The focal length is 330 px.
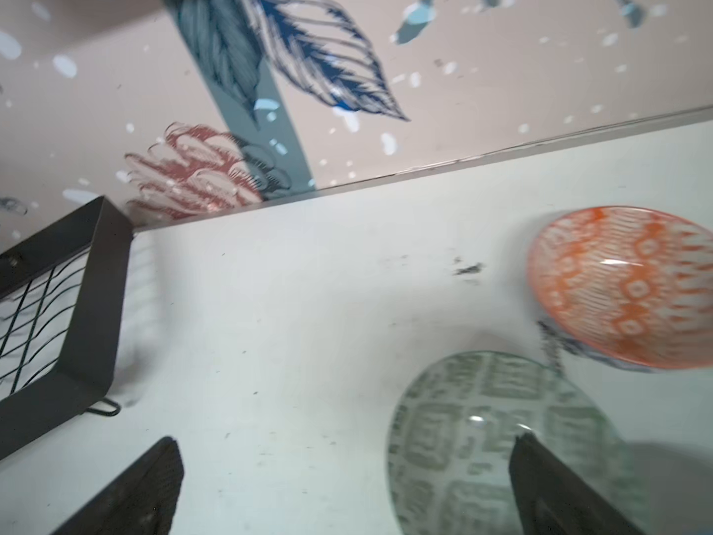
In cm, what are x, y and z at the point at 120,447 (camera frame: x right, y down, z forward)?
(-21.1, 15.1, 29.5)

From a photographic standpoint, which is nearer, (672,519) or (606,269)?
(672,519)

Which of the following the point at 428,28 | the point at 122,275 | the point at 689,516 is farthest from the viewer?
the point at 122,275

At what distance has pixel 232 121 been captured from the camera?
42.2 centimetres

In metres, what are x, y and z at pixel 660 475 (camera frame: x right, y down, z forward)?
(0.178, 0.114, 0.203)

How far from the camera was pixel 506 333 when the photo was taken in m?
0.274

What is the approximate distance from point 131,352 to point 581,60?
56.6 centimetres

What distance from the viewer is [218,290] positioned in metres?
0.379

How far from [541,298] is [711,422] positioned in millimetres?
117

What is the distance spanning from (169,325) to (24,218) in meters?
0.422

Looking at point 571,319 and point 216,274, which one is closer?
point 571,319

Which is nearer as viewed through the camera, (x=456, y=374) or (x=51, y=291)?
(x=456, y=374)

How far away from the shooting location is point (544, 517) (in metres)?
0.081

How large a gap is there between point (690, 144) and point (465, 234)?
0.237 m

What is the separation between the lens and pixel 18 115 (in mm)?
420

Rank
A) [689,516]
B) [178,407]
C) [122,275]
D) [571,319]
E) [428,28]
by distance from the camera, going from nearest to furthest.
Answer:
[689,516]
[571,319]
[178,407]
[428,28]
[122,275]

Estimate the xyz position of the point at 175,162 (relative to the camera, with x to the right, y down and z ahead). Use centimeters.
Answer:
(-25.7, -14.1, 46.5)

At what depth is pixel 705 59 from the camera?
0.355m

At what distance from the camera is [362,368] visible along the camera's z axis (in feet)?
0.935

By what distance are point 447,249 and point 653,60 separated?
292 mm

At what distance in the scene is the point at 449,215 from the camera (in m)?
0.364

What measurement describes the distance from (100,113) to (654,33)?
0.636 metres

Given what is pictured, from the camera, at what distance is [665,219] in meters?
0.237
